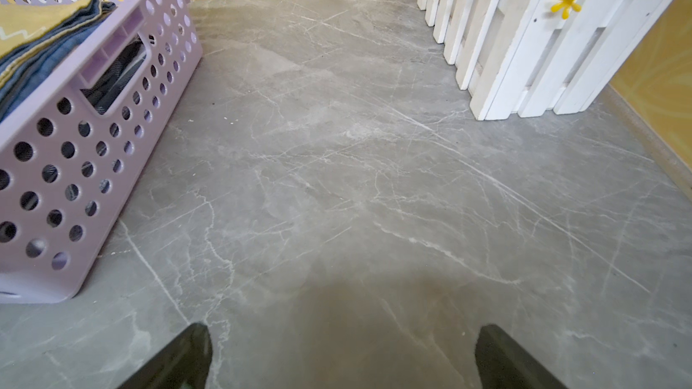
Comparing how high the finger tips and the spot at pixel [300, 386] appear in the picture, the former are higher.
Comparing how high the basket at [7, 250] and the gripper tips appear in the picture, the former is higher.
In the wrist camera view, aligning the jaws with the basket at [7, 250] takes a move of 5 in to the left and 0 in up.
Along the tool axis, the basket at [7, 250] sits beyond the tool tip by 1 in.
